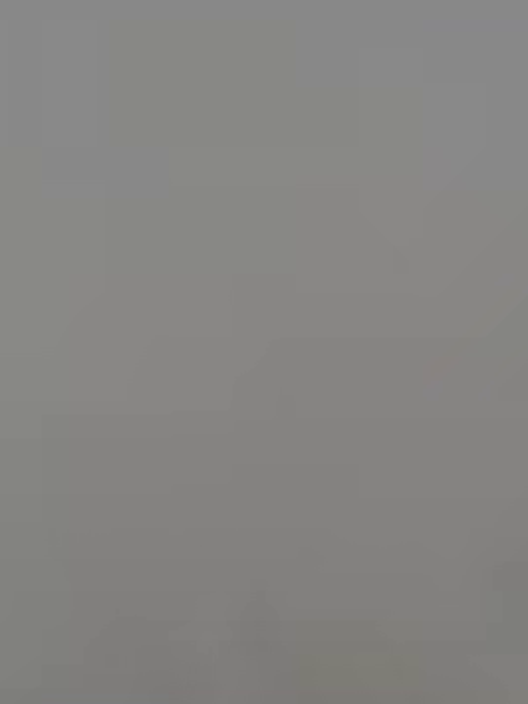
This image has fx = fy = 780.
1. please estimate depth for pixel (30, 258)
I'd estimate 278 millimeters.
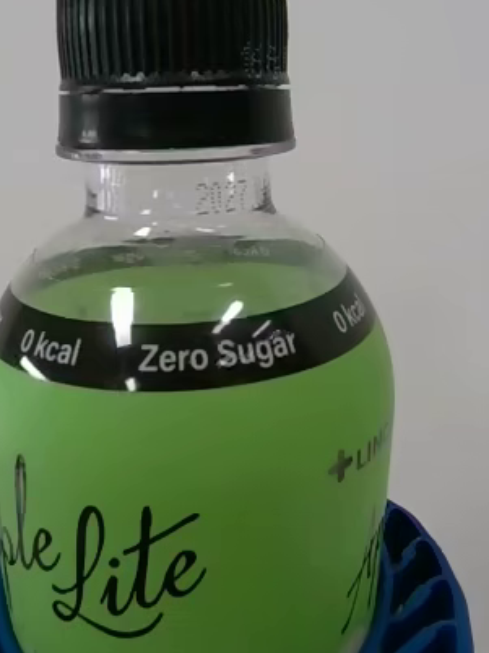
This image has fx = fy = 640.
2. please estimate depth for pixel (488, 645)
I'd estimate 277 millimeters.
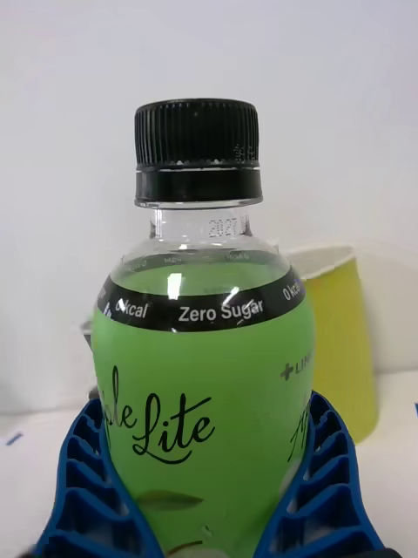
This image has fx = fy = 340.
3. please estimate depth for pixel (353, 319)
I'd estimate 394 millimeters.
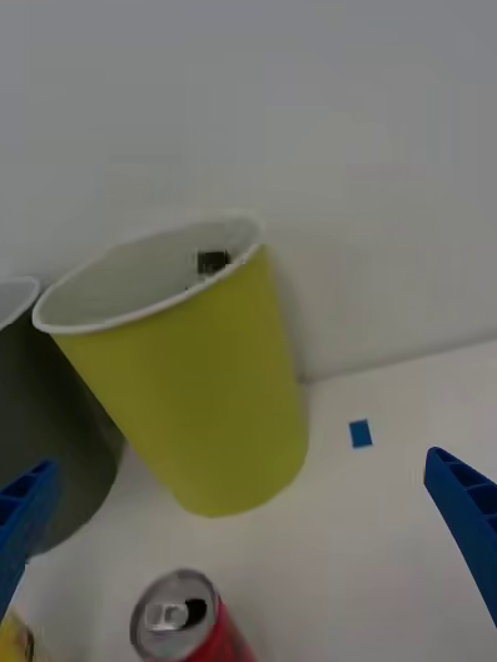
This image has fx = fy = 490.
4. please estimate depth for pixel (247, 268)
I'd estimate 359 millimeters.
